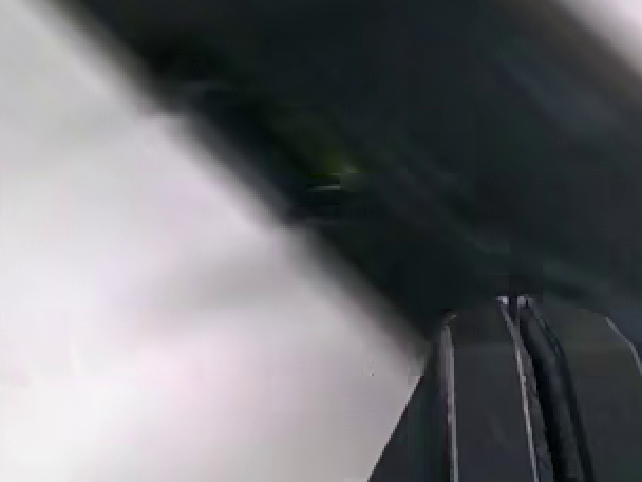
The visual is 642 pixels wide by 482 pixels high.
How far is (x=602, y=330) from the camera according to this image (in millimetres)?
77

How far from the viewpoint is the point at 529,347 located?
0.253 ft

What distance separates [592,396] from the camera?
6.8 centimetres

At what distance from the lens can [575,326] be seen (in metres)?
0.078

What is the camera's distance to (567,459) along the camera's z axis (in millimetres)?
63
